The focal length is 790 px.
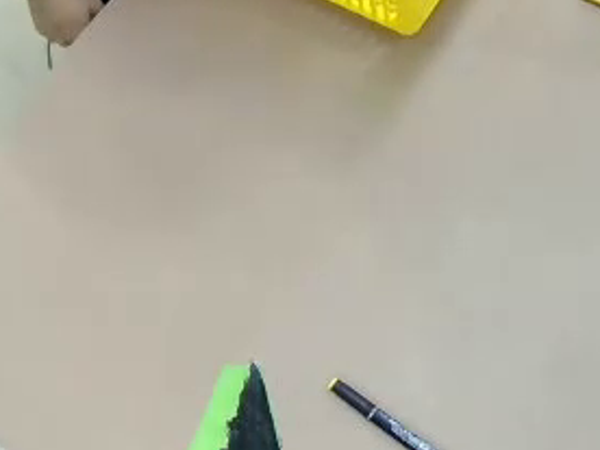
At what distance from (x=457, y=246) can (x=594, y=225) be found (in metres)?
0.104

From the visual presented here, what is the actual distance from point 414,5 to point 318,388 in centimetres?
28.3

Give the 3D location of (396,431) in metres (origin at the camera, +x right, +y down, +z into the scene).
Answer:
(0.060, 0.137, 0.508)

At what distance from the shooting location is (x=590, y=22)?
0.610 meters

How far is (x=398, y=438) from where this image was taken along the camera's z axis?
50.7 centimetres

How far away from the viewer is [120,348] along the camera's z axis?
55.5 centimetres

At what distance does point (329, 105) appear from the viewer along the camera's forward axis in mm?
606

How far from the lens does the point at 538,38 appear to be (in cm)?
60.9

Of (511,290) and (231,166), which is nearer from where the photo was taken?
(511,290)

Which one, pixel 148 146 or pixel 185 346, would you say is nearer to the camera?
pixel 185 346

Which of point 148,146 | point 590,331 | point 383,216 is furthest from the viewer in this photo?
point 148,146

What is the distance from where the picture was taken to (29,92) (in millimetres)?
1693

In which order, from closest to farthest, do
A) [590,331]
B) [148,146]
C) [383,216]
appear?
[590,331] < [383,216] < [148,146]

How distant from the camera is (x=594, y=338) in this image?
52.2 cm

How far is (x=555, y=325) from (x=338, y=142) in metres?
0.210

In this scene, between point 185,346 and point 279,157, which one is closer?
point 185,346

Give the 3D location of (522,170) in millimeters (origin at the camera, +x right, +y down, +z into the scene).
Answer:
(166, -39, 572)

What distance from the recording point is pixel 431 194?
571 mm

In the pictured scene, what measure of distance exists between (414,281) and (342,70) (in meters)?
0.181

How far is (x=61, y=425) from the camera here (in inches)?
21.23

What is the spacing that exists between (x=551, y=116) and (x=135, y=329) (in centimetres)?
35.2

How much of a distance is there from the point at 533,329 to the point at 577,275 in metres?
0.052

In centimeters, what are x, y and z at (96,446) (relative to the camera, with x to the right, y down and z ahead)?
(-14.6, 15.7, 53.2)
